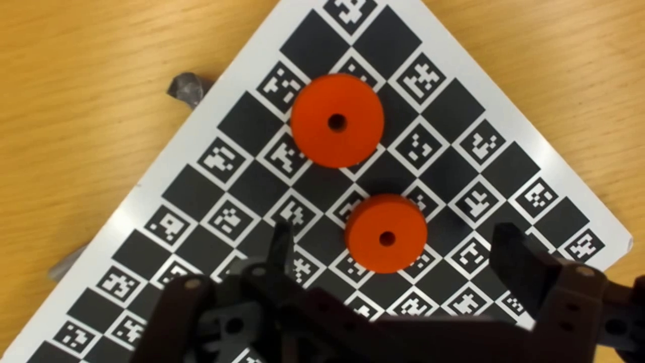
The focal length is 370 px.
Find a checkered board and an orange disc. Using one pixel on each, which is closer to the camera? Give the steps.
Checkered board: pixel (464, 158), depth ≈ 16.2 cm
Orange disc: pixel (336, 112), depth ≈ 14.2 cm
Comparison: 14.2 < 16.2
Closer to the camera: orange disc
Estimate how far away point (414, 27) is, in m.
0.143
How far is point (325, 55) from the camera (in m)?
0.144
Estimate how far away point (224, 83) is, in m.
0.146
